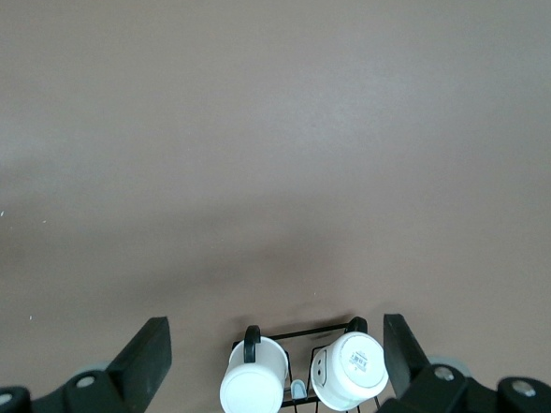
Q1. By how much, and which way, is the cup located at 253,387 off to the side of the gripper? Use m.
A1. Left: 0.053 meters

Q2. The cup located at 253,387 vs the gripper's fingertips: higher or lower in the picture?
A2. Lower

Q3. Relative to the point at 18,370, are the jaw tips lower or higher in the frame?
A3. Higher

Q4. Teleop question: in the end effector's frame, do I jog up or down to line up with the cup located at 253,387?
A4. Down

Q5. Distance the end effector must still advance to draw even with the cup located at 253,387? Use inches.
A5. Roughly 12.1 inches

